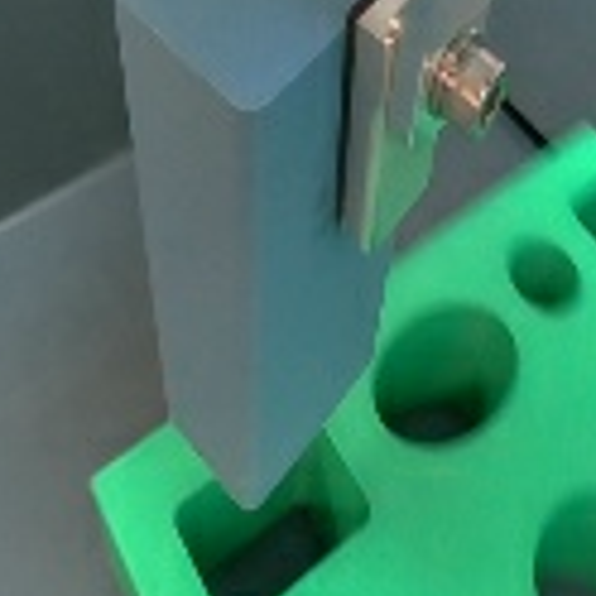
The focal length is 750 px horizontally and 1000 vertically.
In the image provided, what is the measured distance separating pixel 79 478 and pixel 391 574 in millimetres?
127

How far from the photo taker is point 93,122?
1.145 ft

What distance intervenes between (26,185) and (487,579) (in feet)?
0.784

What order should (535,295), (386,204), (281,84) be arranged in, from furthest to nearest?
(535,295) → (386,204) → (281,84)

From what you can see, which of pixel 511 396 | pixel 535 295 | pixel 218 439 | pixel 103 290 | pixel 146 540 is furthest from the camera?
pixel 103 290

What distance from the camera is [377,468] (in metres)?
0.239

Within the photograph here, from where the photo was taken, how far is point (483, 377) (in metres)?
0.289

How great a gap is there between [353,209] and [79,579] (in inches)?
7.09

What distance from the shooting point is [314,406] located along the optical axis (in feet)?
0.589

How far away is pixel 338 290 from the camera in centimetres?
15.8

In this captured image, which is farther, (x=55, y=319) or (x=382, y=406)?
(x=55, y=319)

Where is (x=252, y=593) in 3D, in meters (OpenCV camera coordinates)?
(-0.016, 0.078, 0.263)

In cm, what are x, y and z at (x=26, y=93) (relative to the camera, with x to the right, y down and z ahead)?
(-12.0, -6.8, 32.4)

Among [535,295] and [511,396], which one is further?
[535,295]

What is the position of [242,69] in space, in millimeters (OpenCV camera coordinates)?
(-8, -25, 108)

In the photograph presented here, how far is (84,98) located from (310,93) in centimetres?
25.3

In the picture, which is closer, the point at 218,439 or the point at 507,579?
the point at 218,439

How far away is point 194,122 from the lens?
11.5 cm

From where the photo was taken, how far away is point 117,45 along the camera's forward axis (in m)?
0.340

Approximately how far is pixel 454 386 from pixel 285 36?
20.6 cm

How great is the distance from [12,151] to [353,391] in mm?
182

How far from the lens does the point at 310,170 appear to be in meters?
0.125

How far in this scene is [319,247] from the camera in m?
0.142
